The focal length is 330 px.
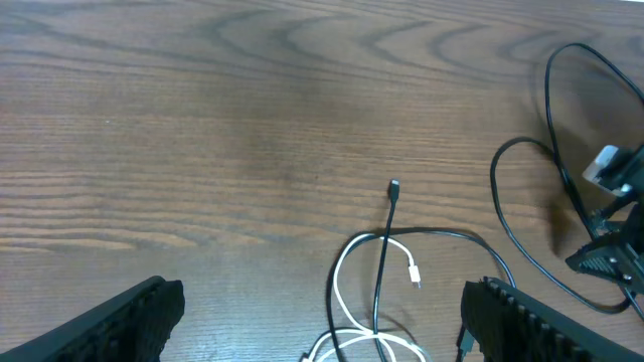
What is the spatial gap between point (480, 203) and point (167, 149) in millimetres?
371

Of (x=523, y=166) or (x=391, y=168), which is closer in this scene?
(x=391, y=168)

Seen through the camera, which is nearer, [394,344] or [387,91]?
[394,344]

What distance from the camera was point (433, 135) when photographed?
41.1 centimetres

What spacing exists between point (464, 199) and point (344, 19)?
276 mm

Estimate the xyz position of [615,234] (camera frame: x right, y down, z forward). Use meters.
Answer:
(0.287, 0.053, 0.320)

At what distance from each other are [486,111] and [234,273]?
37.3 cm

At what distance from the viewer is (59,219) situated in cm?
32.2

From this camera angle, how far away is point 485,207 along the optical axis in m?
0.402

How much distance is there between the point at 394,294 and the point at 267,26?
0.353 meters

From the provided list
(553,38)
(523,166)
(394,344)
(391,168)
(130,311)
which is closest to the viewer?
(130,311)

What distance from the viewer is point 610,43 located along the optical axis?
0.494 meters

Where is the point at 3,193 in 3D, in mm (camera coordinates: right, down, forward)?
(-317, 12, 319)

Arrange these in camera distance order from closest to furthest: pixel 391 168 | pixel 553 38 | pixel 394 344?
pixel 394 344 → pixel 391 168 → pixel 553 38

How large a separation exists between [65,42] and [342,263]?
15.48 inches

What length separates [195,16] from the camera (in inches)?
15.40

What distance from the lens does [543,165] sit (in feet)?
1.408

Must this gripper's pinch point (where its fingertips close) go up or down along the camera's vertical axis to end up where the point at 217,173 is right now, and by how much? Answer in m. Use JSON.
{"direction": "up", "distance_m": 0.042}

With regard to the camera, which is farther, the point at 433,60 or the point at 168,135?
the point at 433,60

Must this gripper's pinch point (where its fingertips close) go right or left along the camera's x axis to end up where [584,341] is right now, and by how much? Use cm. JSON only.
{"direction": "right", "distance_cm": 5.0}

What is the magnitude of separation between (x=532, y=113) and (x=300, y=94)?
1.044ft

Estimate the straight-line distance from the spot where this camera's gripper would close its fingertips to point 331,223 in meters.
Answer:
0.272

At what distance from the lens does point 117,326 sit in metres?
0.075

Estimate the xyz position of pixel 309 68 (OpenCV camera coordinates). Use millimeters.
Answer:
(-19, -138, 402)

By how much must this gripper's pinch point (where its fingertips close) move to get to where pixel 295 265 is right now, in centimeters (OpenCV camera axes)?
(-3.1, 5.7, 25.5)

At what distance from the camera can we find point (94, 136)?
344 mm

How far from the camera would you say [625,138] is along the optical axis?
1.513 ft
